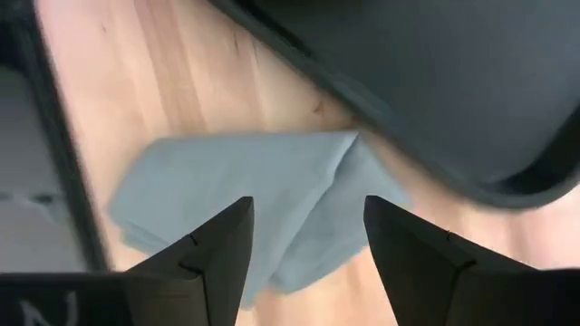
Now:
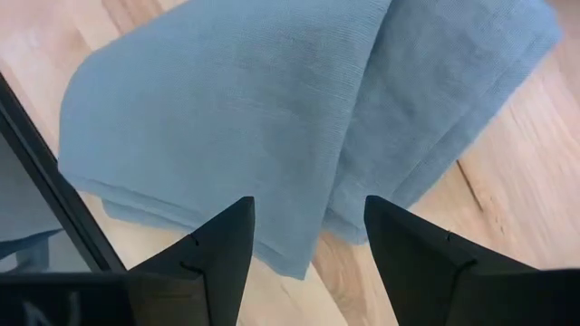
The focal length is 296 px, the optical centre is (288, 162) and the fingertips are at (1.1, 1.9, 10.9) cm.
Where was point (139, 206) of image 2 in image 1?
[148, 242]
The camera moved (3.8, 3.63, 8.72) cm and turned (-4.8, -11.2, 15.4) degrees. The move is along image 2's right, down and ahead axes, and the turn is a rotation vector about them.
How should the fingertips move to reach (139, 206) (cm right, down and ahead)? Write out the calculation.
In image 1: (148, 242)
Lens distortion: small
Without the rotation = (148, 242) rotated by (4.8, 11.2, -15.4) degrees = (235, 236)
Disparity in x = 235 - 139 = 96 px
Pixels from centre = 235 - 288 = -53 px
Depth = (focal length * move right - pixels from centre * move ahead) / disparity = (296 * 3.8 - (-53) * 8.72) / 96 = (1124.8 - (-462.16)) / 96 = 1586.96 / 96 = 16.5 cm
Right of the camera = (x - centre x) * depth / focal length = (139 - 288) * 16.5 / 296 = -8.3 cm
Down from the camera = (y - centre y) * depth / focal length = (206 - 162) * 16.5 / 296 = 2.5 cm
Offset = (right, down, depth) - fingertips = (-8.3, 2.5, 16.5) - (1.1, 1.9, 10.9) = (-9.4, 0.6, 5.6) cm
Between the fingers? no
